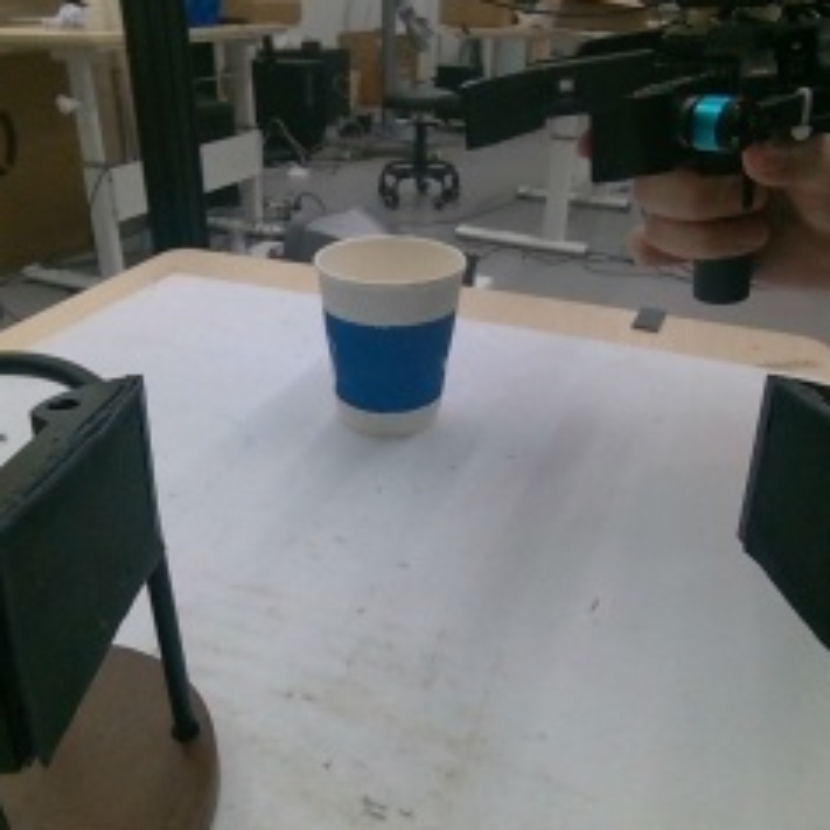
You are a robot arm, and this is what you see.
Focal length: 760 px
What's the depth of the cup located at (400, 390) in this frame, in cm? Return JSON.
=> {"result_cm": 40.0}
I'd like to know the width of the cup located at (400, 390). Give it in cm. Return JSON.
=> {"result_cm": 6.3}
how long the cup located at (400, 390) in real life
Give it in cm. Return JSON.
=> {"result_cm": 10.9}
